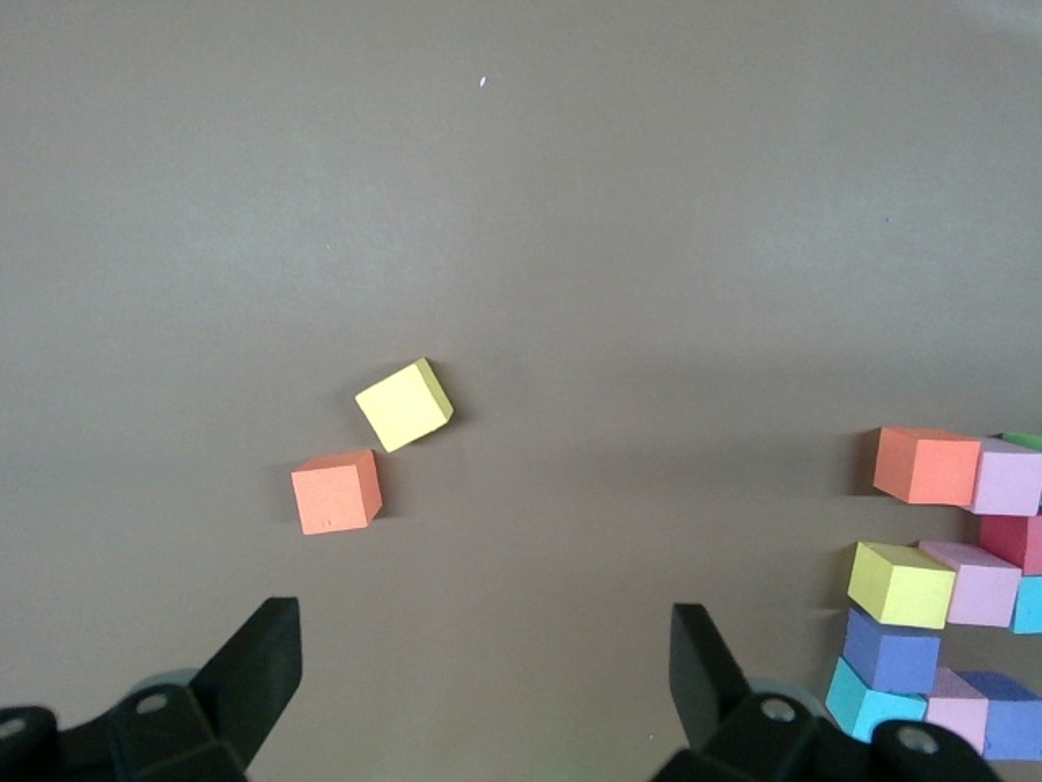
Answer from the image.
Can I get the width of the yellow block at (407, 406)?
[A] 4 centimeters
[B] 11 centimeters
[C] 7 centimeters
[C] 7 centimeters
need width of the orange block at (334, 484)
[A] 4 centimeters
[B] 1 centimeter
[C] 2 centimeters
[D] 8 centimeters
[D] 8 centimeters
